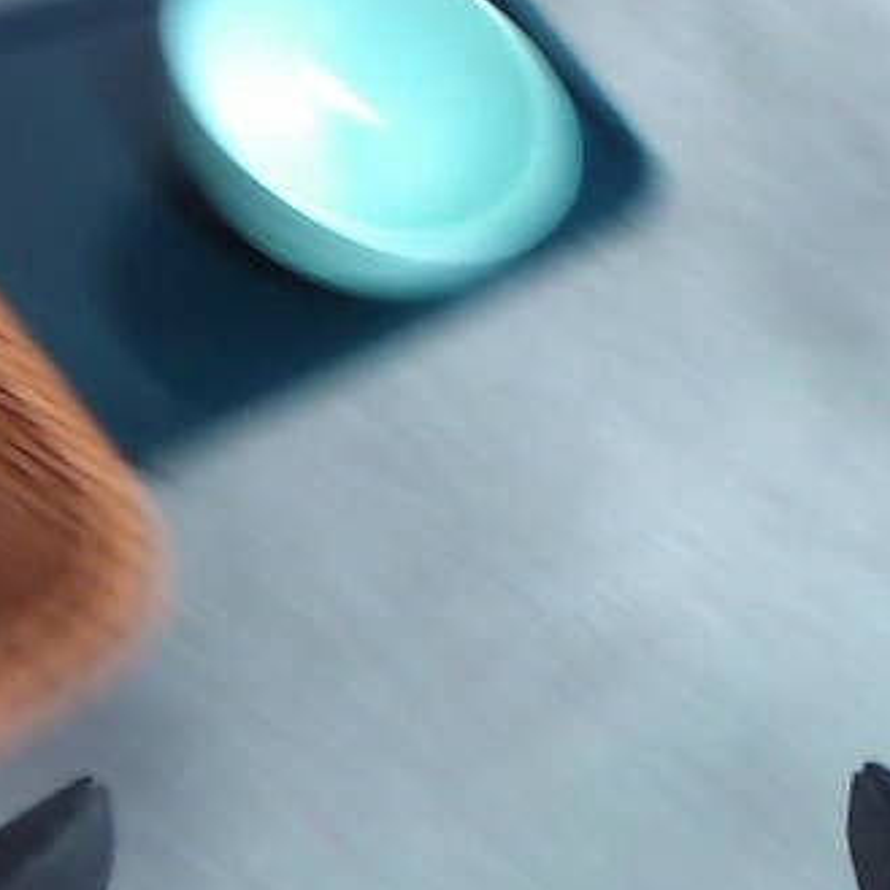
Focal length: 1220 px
1. Could you estimate how far the pale green bowl @ (371, 123) is from the fingertips of the gripper? (Unit: meters) Just the number.
0.351
2. Operator check: the dark tray @ (22, 109) left or right of TCP?
left
3. How far must you still advance to be level with the dark tray @ (22, 109)? (Unit: meters) Just the number.
0.295
